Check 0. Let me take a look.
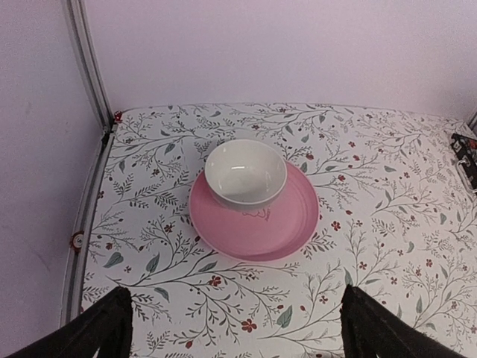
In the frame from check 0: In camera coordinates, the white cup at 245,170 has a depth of 401 millimetres.
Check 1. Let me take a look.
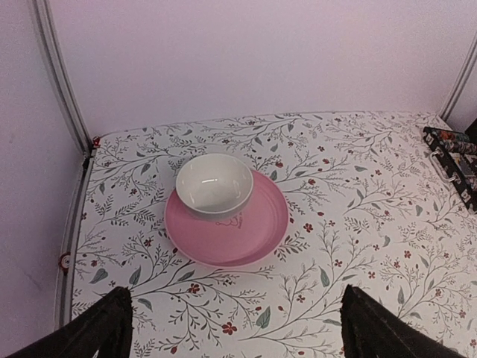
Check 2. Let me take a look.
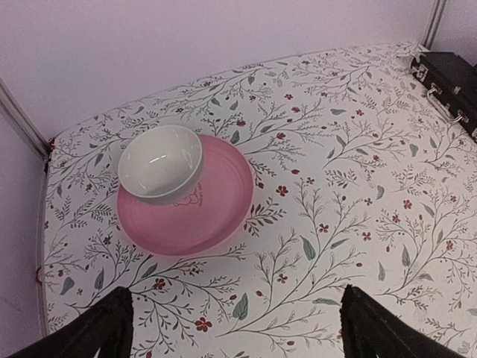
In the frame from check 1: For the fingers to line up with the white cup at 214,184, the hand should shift 38 millimetres to the left.
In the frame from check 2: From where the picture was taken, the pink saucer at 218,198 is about 351 millimetres away.
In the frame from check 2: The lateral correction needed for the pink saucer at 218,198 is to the left.
